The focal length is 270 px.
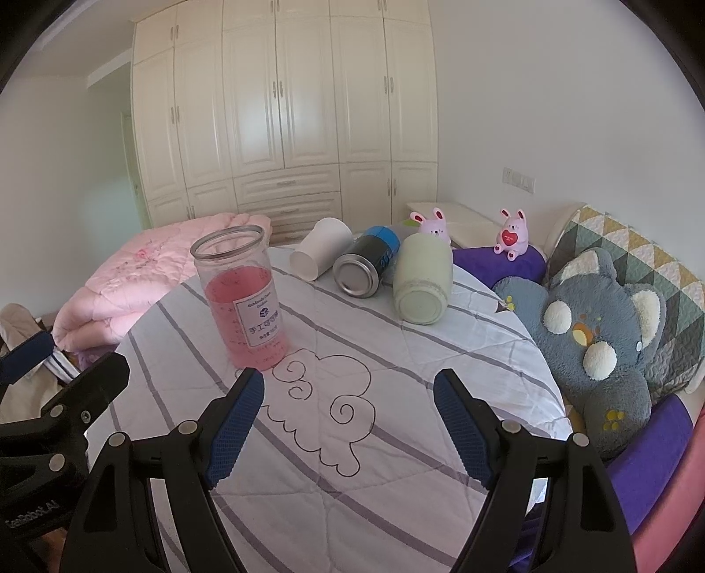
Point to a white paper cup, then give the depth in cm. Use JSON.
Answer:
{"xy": [322, 254], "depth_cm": 38.5}

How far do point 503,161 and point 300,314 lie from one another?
56.92 inches

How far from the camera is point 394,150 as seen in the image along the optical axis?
1803 millimetres

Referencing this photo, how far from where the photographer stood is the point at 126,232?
98.66 inches

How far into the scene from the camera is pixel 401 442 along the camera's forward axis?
0.610 feet

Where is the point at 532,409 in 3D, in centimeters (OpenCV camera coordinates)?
(16.6, 9.6, 19.0)

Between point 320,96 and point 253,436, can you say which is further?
point 320,96

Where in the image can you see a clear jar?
[241,295]

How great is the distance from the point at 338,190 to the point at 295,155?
0.420 m

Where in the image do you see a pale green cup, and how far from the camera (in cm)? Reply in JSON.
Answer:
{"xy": [424, 279], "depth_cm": 27.9}

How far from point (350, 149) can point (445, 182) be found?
0.753 meters

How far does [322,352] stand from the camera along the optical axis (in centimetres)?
27.7

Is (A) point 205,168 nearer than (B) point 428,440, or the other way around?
(B) point 428,440

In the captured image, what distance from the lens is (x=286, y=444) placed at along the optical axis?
0.189m

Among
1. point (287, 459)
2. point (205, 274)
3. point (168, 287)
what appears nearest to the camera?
point (287, 459)

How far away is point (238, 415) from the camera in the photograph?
0.276 feet

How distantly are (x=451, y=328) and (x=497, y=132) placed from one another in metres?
1.458

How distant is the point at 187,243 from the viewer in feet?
3.534

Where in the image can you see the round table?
[441,366]

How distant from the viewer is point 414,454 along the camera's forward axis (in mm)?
176

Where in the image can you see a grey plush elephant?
(604, 335)

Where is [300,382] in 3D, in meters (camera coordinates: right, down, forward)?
(-0.045, 0.074, 0.245)
